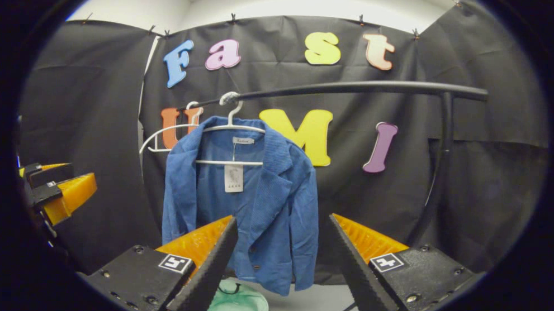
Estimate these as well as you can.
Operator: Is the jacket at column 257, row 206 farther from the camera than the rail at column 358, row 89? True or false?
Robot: true
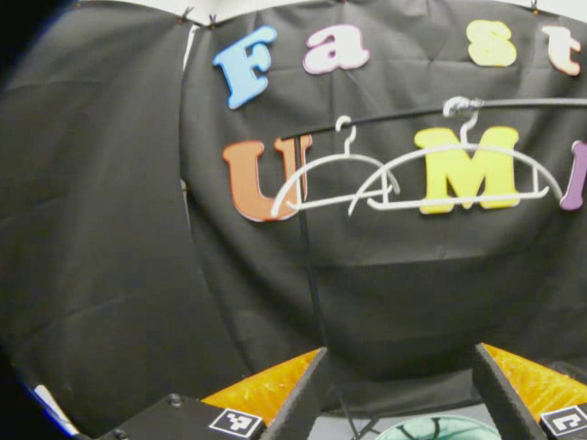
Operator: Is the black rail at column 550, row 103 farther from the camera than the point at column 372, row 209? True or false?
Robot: false
